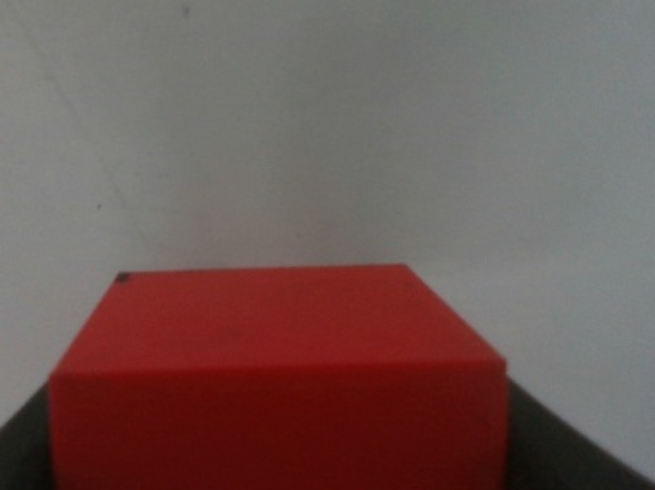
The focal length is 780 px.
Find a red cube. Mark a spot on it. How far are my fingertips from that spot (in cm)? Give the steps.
Where the fingertips would meet: pixel (272, 421), depth ≈ 11.9 cm
Red cube: pixel (279, 391), depth ≈ 9.7 cm
Ahead = object depth − fingertip depth = 9.7 − 11.9 = -2.2 cm
Right of the fingertips ≈ 0.0 cm
Down from the fingertips ≈ -1.0 cm
Distance = √(ahead² + right² + down²) = √((-2.2)² + 0.0² + (-1.0)²) = 2.4 cm
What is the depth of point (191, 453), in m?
0.097
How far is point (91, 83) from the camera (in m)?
0.172
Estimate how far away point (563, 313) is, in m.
0.186
